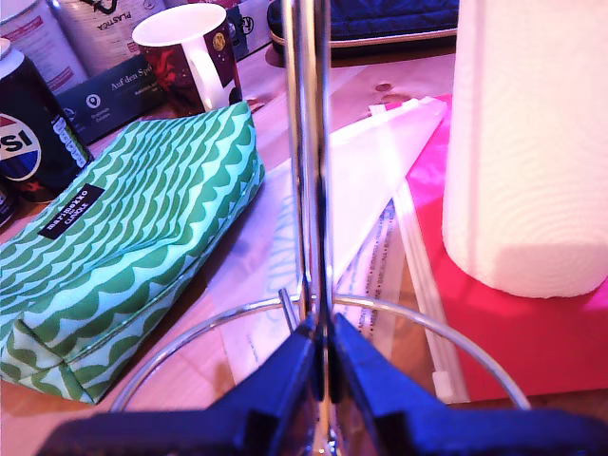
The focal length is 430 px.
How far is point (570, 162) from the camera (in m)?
0.162
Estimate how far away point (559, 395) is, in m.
0.195
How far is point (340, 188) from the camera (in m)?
0.308
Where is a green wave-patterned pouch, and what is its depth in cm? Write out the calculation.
Position in the image: (123, 237)
Edge pixels: (6, 380), (213, 110)
Span in the image = sqrt((213 - 6)**2 + (380 - 110)**2) = 340 px
Actual span ~ 20.6 cm
Distance from the camera = focal length * actual span / span in the image = 430 * 20.6 / 340 = 26.1 cm
